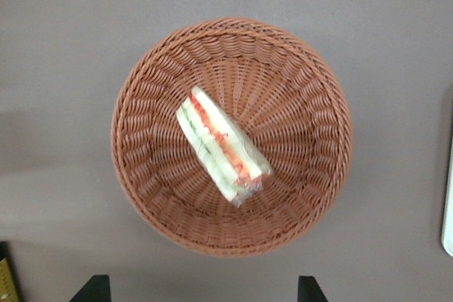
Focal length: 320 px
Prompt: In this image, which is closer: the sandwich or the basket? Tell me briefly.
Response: Should be the sandwich.

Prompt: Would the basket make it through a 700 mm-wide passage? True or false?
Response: true

